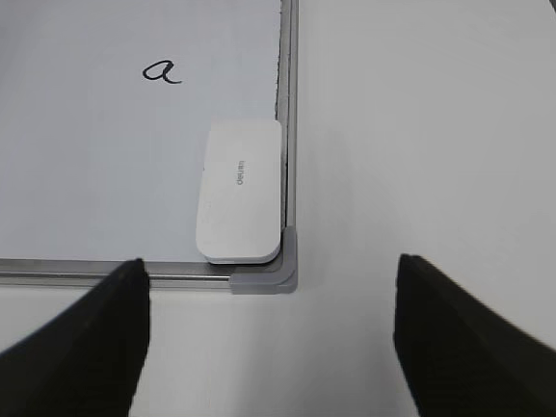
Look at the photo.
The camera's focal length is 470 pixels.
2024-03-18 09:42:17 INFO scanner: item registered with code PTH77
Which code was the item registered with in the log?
The item was registered with code PTH77.
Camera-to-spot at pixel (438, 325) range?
96 mm
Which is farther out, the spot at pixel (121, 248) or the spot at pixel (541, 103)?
the spot at pixel (541, 103)
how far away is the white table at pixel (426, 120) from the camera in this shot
429 mm
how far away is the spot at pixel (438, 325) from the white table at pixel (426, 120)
363 mm
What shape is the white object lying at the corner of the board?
Rectangular with rounded corners
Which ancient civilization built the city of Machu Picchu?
The Inca
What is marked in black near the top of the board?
A handwritten letter "a"
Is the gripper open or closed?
The gripper is open, with a wide gap between its two dark fingers.
